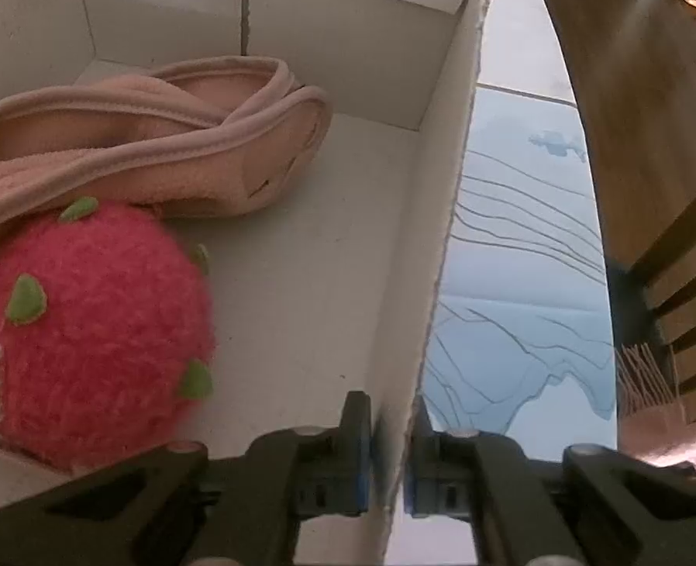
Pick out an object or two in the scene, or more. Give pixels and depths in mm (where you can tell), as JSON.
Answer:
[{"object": "pink fuzzy ball", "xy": [83, 330], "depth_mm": 156}, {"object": "pink band", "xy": [89, 160]}]

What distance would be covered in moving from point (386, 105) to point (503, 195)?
0.253 ft

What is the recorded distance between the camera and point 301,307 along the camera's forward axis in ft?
0.793

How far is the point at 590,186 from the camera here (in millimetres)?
308

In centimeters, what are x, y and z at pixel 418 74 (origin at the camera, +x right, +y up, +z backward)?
(3.3, 10.0, -26.3)

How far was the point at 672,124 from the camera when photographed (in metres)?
1.494

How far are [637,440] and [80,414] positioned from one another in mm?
519

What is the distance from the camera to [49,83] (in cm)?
25.6

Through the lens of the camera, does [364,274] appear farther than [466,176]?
No

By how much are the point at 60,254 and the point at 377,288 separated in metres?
0.134

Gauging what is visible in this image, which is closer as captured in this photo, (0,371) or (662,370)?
(0,371)

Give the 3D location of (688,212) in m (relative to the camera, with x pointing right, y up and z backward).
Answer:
(0.388, 0.080, -0.578)

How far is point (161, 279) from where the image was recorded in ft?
0.585

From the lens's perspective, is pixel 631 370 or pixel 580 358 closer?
pixel 580 358

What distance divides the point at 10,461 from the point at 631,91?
1.793 metres

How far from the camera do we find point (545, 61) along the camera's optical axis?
0.354 meters

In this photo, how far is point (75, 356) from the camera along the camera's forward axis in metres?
0.154

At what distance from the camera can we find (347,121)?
29.1 cm
